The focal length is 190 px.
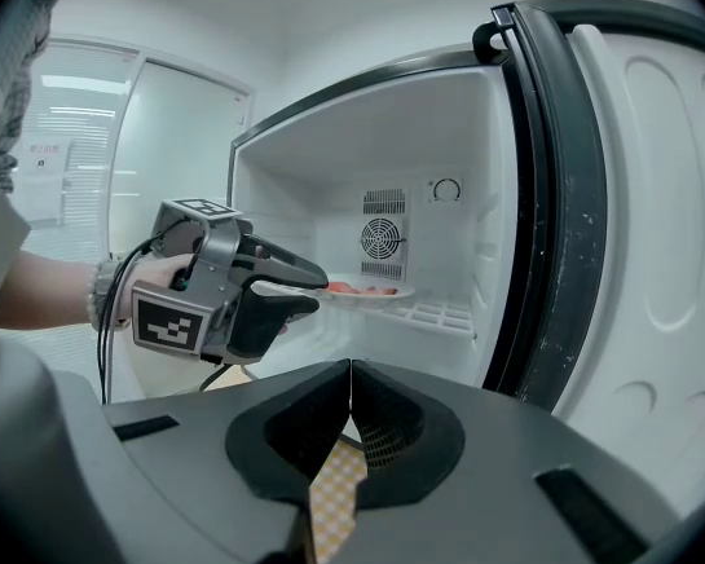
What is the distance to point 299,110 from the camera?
0.18 meters

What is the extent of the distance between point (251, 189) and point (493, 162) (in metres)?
0.35

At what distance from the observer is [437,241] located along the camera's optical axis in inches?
12.89

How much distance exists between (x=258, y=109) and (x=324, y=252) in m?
1.76

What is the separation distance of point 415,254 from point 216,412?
0.36 meters

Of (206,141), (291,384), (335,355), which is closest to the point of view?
(291,384)

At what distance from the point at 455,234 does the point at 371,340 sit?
0.28 meters

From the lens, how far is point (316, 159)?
0.30 metres

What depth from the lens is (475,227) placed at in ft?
0.91

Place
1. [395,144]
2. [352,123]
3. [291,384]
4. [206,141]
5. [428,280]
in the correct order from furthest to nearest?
[206,141] > [428,280] > [395,144] > [352,123] > [291,384]

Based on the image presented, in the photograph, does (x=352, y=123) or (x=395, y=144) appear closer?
(x=352, y=123)

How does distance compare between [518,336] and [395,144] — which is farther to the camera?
[395,144]

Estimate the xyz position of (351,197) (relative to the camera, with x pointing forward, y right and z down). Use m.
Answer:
(0.400, -0.003, -0.184)

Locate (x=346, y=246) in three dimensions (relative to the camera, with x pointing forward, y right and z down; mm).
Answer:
(428, -14, -79)

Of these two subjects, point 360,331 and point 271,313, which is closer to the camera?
point 271,313

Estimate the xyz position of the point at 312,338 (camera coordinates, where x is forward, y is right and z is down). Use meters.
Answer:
(0.480, -0.101, 0.142)

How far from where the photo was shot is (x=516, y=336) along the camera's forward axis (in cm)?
9.0

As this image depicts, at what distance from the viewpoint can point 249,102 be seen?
1.13 meters

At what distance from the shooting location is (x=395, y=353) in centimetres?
40.2

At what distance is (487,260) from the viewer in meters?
0.16

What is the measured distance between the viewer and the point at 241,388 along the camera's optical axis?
6.6cm

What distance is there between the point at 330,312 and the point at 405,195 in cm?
31.7

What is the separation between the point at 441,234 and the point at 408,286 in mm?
116
